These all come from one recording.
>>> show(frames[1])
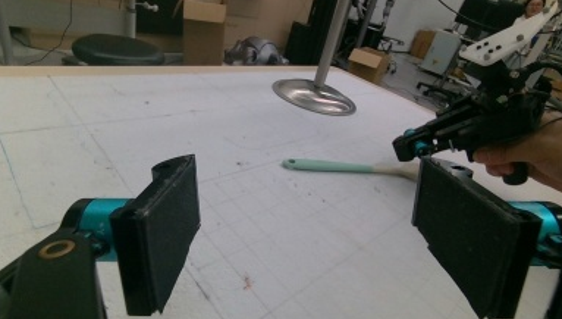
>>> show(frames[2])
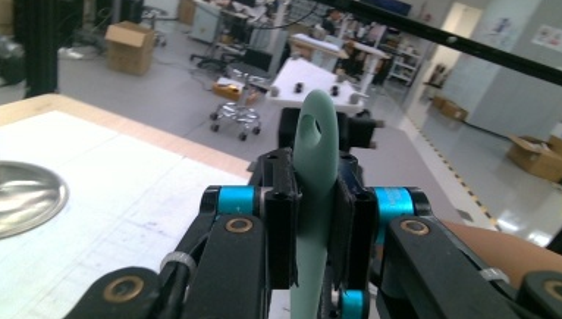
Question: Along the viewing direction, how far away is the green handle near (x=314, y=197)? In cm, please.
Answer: Approx. 9.4 centimetres.

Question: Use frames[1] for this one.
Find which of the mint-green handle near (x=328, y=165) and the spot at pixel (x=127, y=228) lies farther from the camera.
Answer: The mint-green handle near (x=328, y=165).

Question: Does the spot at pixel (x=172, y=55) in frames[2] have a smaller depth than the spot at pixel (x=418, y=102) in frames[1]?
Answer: No.

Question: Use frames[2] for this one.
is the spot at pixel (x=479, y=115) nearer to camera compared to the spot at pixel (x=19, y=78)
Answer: No.

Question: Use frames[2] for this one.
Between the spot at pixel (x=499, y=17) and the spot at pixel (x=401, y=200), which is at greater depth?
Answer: The spot at pixel (x=499, y=17).

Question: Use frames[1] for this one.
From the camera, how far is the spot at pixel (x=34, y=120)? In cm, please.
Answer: Approx. 29.3 centimetres.

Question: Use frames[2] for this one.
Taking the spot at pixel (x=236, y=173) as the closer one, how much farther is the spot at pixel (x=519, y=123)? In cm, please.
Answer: Approx. 364.0 centimetres.

